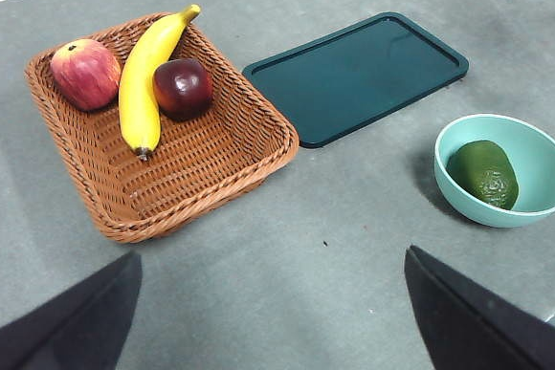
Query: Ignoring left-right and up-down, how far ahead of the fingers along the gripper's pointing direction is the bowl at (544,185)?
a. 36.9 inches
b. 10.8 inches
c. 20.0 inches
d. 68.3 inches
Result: b. 10.8 inches
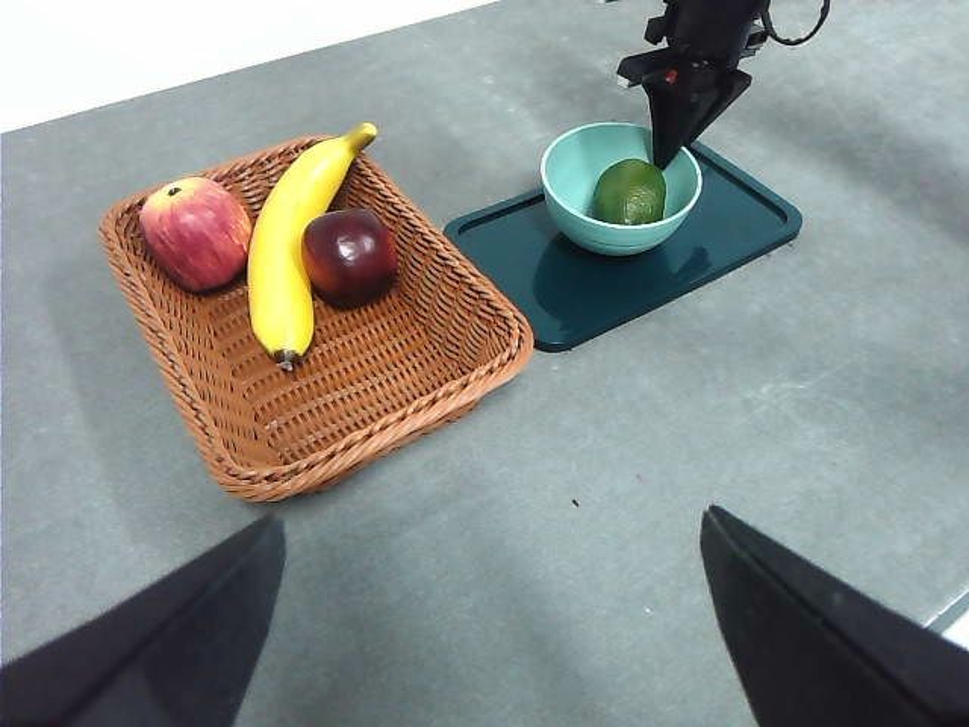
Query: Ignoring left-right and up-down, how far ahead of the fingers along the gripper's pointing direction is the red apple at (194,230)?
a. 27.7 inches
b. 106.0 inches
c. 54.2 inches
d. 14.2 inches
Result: d. 14.2 inches
